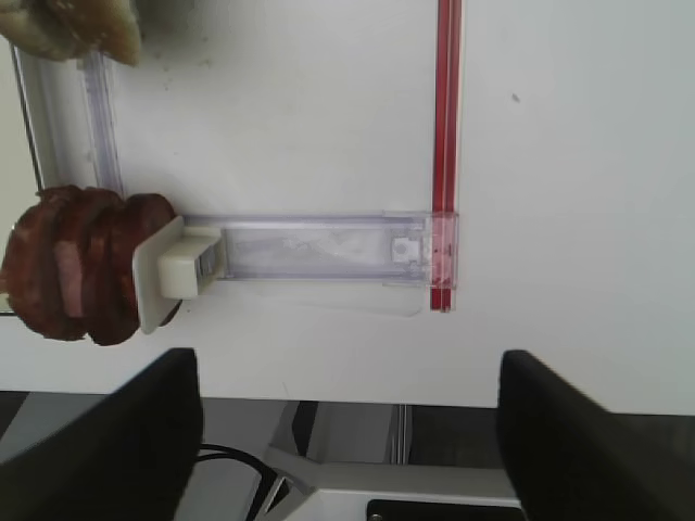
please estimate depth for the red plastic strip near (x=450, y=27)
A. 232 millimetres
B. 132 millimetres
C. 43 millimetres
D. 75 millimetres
A.
